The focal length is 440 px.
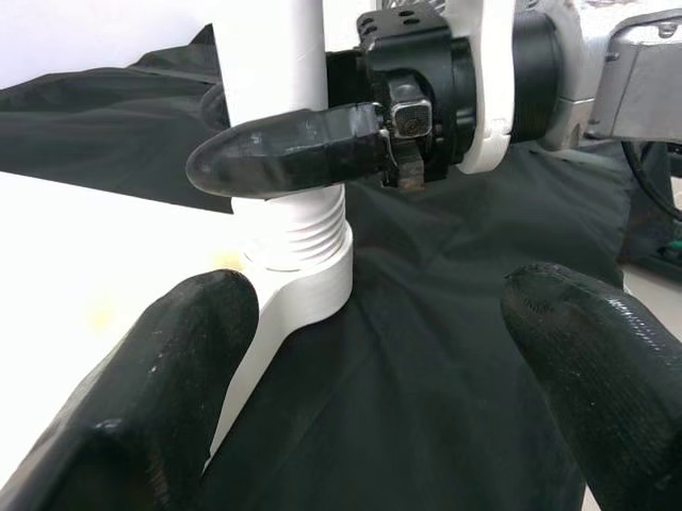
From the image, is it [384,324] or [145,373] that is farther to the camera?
[384,324]

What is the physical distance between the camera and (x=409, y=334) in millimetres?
215

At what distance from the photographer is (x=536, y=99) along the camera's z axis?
153 mm

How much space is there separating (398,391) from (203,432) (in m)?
0.129

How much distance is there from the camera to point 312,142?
14.0 centimetres

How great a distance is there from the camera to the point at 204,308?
0.078m

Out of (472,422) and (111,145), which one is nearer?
(472,422)

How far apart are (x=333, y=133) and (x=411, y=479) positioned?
0.418 feet

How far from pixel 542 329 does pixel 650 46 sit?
12.1cm

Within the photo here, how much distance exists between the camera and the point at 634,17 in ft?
0.470

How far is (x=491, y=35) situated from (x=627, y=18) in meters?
0.048

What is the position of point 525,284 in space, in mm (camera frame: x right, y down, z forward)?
(38, 7, 92)

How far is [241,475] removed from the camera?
164 millimetres

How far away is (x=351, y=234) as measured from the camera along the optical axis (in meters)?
0.227

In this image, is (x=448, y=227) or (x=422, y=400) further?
(x=448, y=227)

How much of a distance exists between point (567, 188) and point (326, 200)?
218 mm

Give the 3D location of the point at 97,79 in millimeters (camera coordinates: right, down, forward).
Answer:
(-291, -205, 506)

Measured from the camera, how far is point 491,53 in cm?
13.8

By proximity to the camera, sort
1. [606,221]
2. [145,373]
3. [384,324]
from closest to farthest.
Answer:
[145,373] → [384,324] → [606,221]

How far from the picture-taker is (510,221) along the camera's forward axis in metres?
0.285

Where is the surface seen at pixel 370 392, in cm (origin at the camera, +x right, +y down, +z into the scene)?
(1.1, 6.1, 19.0)

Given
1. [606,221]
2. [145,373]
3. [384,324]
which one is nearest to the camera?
[145,373]

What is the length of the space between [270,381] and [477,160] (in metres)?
0.130
